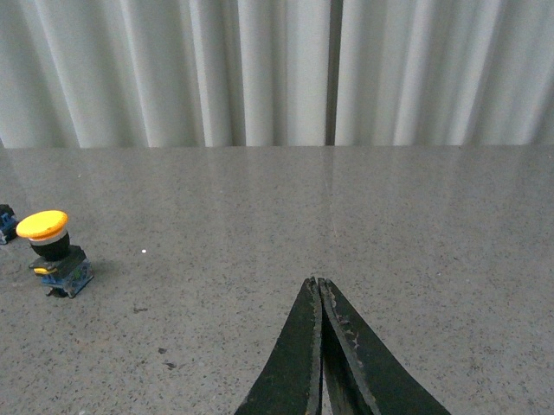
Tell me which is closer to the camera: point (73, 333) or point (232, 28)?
point (73, 333)

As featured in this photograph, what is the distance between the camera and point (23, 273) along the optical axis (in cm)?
35.7

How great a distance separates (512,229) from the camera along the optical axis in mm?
419

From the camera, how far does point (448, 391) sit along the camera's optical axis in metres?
0.242

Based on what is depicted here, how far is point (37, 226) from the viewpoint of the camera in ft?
0.963

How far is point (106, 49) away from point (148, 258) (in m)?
0.483

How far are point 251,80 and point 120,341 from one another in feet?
1.680

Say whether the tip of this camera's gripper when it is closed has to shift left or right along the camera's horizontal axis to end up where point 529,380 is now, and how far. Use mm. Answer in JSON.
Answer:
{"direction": "right", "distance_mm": 175}

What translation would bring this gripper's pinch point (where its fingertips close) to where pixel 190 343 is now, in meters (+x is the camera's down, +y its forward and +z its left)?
(0.085, 0.179, 0.079)

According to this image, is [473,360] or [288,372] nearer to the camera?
[288,372]

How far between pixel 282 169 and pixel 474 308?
1.191 ft

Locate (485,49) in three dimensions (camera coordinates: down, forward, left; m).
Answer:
(-0.283, 0.595, -0.363)

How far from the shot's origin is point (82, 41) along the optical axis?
618 millimetres

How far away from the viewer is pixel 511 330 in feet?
0.942

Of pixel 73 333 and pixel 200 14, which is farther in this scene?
pixel 200 14

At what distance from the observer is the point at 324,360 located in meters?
0.084

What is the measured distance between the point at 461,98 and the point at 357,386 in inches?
28.46

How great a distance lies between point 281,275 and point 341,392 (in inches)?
11.06

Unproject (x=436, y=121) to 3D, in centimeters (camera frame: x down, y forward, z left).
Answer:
(-18.0, 68.4, -31.8)

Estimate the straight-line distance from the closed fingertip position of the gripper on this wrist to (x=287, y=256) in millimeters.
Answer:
280

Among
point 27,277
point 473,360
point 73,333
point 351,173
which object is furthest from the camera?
point 351,173

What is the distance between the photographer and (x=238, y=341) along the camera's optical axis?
0.280 meters

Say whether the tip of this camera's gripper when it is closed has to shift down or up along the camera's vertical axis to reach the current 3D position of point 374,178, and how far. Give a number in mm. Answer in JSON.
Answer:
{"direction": "up", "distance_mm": 76}

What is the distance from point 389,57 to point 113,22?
50.6cm

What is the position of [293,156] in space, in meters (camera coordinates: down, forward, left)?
(-0.103, 0.638, -0.029)

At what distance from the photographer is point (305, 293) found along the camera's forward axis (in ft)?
0.289

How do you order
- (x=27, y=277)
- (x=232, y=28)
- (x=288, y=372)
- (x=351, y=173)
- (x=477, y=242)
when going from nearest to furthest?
(x=288, y=372), (x=27, y=277), (x=477, y=242), (x=351, y=173), (x=232, y=28)
